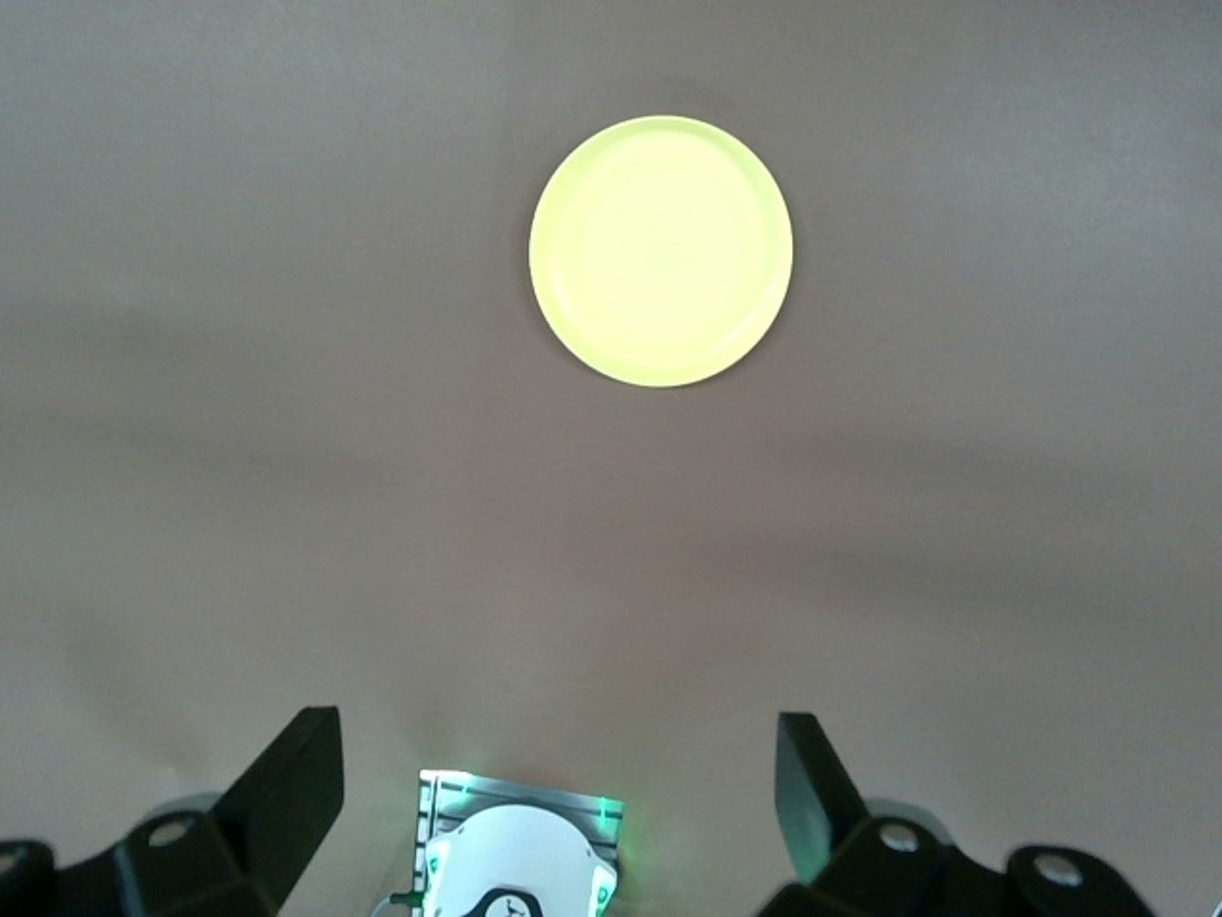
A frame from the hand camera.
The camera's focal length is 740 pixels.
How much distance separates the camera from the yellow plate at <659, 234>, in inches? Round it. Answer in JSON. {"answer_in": 21}
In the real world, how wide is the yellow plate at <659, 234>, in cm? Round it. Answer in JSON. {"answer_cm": 19}
